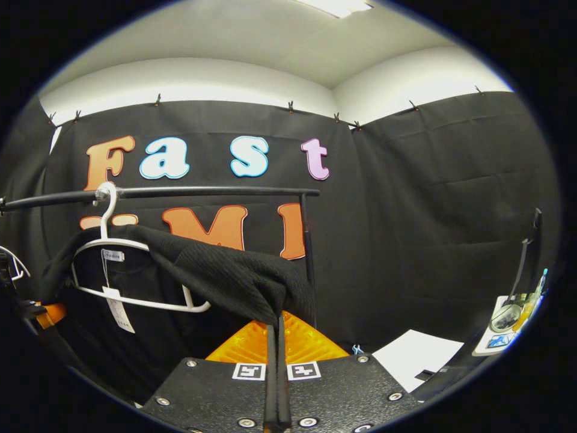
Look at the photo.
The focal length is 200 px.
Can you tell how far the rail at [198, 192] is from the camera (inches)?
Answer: 11.5 inches
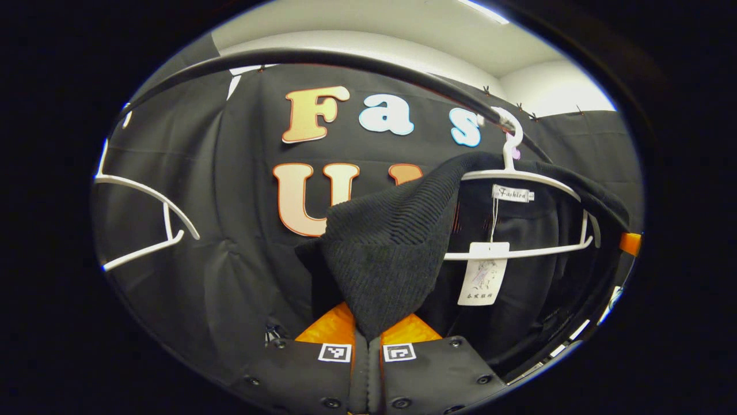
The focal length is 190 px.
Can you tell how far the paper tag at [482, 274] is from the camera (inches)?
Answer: 6.7 inches
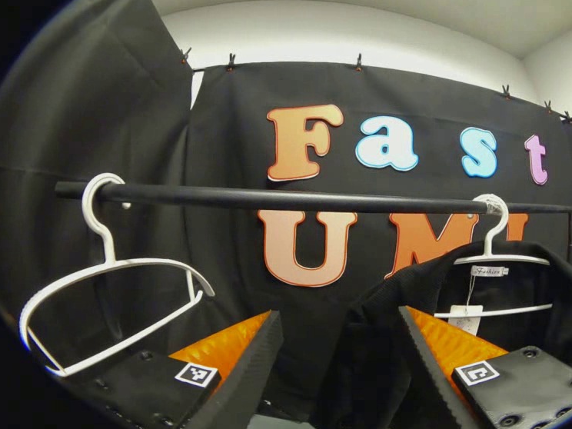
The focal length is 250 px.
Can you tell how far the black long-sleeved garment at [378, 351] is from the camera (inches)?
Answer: 11.4 inches
